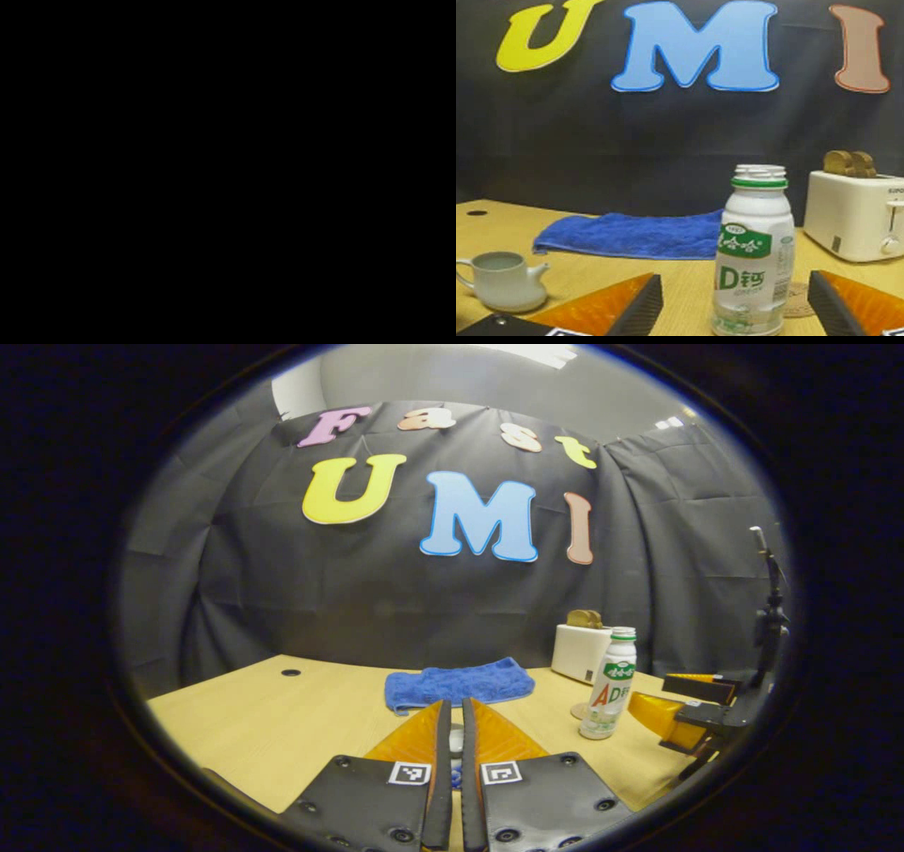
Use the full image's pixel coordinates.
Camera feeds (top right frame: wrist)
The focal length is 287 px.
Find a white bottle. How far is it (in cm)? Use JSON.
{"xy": [751, 257], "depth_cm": 19.9}
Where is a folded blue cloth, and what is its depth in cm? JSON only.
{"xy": [626, 235], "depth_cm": 45.1}
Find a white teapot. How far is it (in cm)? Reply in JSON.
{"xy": [503, 279], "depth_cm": 19.6}
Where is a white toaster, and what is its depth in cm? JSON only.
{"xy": [862, 214], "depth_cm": 39.4}
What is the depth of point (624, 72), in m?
0.578
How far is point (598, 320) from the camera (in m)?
0.093
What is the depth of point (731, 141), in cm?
60.5
